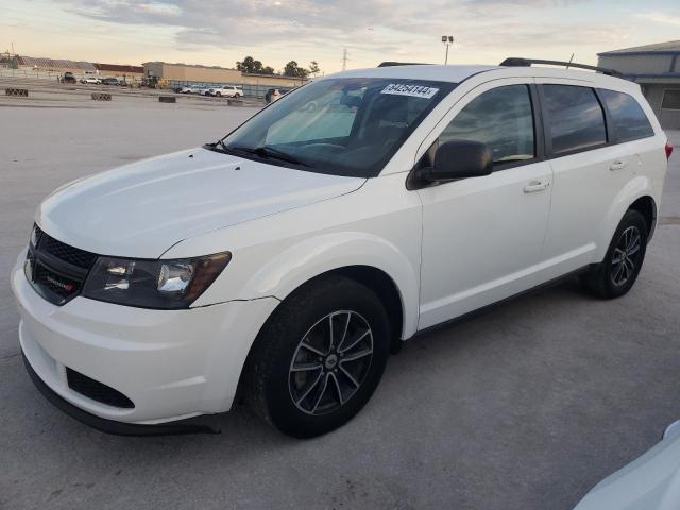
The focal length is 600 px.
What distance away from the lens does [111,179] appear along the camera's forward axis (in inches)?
127

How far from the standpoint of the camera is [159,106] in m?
34.2

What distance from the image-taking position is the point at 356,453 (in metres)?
2.84

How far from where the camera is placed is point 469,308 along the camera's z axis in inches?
140

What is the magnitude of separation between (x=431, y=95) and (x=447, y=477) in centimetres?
201

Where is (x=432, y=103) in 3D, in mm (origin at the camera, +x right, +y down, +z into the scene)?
(510, -830, 3281)

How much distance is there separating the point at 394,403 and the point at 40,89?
5215 cm

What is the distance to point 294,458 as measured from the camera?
2.78 metres

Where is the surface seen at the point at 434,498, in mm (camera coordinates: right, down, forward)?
(401, 1039, 2549)

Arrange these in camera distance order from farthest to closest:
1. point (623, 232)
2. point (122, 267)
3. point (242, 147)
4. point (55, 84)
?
point (55, 84) → point (623, 232) → point (242, 147) → point (122, 267)

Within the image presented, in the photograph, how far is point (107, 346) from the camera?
7.61 feet

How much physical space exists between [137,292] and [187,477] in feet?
2.89

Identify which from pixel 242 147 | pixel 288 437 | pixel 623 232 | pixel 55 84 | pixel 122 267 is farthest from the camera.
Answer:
pixel 55 84

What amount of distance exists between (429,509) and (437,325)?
1139 millimetres

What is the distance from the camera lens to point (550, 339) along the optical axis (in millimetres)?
4176

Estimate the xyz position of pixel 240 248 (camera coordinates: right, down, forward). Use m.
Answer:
(-0.40, -0.03, 2.43)

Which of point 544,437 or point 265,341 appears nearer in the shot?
point 265,341

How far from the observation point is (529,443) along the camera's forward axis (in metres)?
2.96

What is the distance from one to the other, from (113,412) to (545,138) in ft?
9.87

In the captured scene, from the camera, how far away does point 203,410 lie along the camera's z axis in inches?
99.4

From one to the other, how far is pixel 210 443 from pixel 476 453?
128 cm

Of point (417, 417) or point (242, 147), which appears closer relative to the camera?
point (417, 417)

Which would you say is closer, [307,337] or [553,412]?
[307,337]
